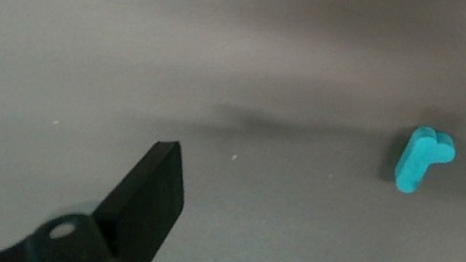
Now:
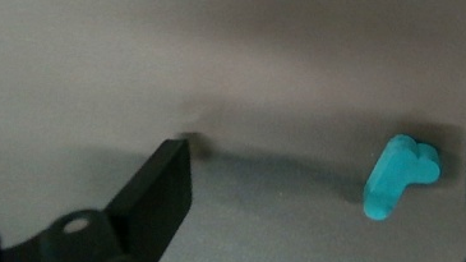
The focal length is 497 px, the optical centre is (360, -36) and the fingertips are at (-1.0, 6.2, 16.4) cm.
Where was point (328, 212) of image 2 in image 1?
[366, 188]
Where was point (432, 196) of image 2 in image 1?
[449, 173]
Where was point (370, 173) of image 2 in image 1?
[399, 157]
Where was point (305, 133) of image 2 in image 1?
[332, 116]
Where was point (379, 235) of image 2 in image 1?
[410, 204]
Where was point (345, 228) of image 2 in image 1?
[379, 198]
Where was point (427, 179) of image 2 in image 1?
[445, 159]
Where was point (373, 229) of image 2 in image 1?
[404, 199]
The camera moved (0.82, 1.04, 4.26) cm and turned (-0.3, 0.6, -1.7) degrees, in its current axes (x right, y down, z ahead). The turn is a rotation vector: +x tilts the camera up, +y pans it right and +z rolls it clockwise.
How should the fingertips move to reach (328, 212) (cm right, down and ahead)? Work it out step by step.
In image 1: (366, 188)
Lens distortion: small
Corrected for the turn = (366, 188) rotated by (0.3, -0.6, 1.7) degrees = (354, 185)
Disparity in y = 185 − 212 = -27 px
Pixels from centre = 185 − (-36) = 221 px
Depth = (focal length × move down − pixels from centre × move ahead) / disparity = (497 × 1.04 − 221 × 4.26) / (-27) = (516.88 − 941.46) / (-27) = -424.58 / (-27) = 15.7 cm
Right of the camera = (x − centre x) × depth / focal length = (328 − 360) × 15.7 / 497 = -1.0 cm
Down from the camera = (y − centre y) × depth / focal length = (212 − (-36)) × 15.7 / 497 = 7.8 cm
Offset = (right, down, depth) − fingertips = (-1.0, 7.8, 15.7) − (-1.0, 6.2, 16.4) = (0.0, 1.6, -0.7) cm
Is that point where the fingertips would close? maybe
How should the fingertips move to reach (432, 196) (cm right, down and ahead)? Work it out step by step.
In image 1: (449, 173)
Lens distortion: small
Corrected for the turn = (449, 173) rotated by (0.3, -0.6, 1.7) degrees = (437, 172)
Disparity in y = 172 − 196 = -24 px
Pixels from centre = 172 − (-36) = 208 px
Depth = (focal length × move down − pixels from centre × move ahead) / disparity = (497 × 1.04 − 208 × 4.26) / (-24) = (516.88 − 886.08) / (-24) = -369.2 / (-24) = 15.4 cm
Right of the camera = (x − centre x) × depth / focal length = (432 − 360) × 15.4 / 497 = 2.2 cm
Down from the camera = (y − centre y) × depth / focal length = (196 − (-36)) × 15.4 / 497 = 7.2 cm
Offset = (right, down, depth) − fingertips = (2.2, 7.2, 15.4) − (-1.0, 6.2, 16.4) = (3.2, 1.0, -1.0) cm
Is that point where the fingertips would close? maybe
